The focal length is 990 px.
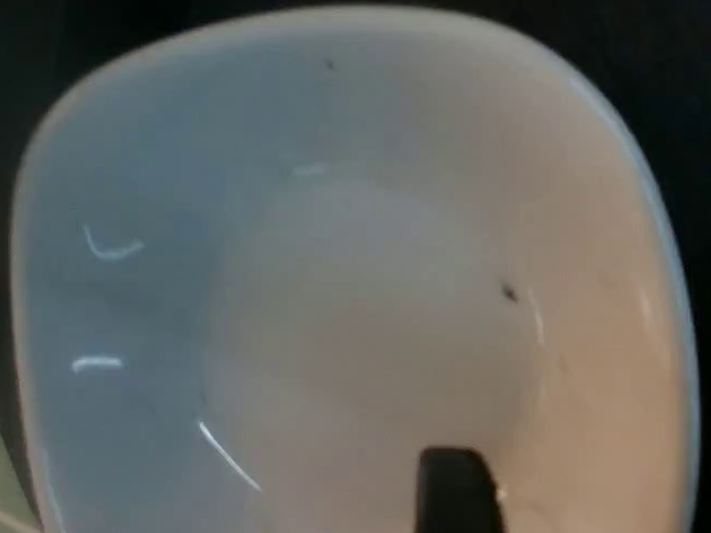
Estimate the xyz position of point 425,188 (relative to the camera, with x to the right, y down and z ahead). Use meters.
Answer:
(0.013, -0.014, 0.184)

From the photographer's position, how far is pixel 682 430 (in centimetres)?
15.1

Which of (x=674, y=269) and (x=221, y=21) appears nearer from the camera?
(x=674, y=269)

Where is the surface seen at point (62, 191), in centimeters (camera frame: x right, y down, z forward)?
(-5.6, -1.4, 18.9)

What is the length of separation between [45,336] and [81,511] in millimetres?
35

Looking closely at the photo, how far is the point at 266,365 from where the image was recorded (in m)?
0.202

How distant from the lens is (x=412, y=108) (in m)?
0.172

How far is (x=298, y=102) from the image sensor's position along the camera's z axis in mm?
181

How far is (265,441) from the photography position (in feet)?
0.668

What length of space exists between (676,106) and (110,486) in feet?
0.427

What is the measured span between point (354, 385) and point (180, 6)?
8.7cm

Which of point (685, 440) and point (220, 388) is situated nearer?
point (685, 440)

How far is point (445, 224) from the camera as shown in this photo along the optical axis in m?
0.185

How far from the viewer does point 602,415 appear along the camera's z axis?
6.53 inches

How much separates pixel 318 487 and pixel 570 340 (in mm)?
61

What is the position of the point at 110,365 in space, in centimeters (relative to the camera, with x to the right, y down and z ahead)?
(-5.0, 2.0, 20.1)

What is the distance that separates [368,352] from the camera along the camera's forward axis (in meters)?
0.195

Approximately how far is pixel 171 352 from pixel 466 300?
6.3 centimetres

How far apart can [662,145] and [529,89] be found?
0.121ft

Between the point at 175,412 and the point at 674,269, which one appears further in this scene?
the point at 175,412

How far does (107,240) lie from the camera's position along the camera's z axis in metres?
0.195
